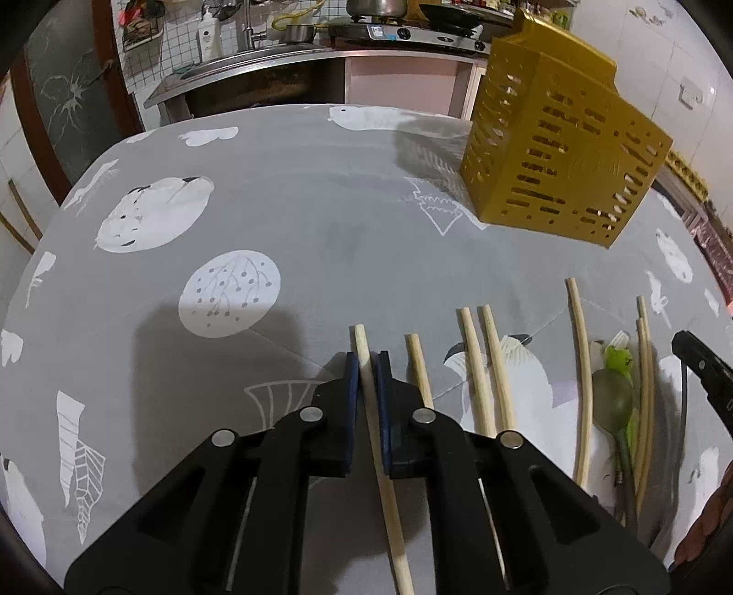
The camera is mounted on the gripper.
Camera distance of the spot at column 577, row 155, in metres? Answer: 0.131
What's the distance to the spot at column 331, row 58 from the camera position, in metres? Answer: 0.675
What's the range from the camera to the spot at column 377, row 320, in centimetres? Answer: 13.9
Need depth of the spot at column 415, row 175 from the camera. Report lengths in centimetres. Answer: 20.8
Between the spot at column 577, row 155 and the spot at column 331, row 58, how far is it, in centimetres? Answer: 89.0
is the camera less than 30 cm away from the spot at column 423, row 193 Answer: Yes.
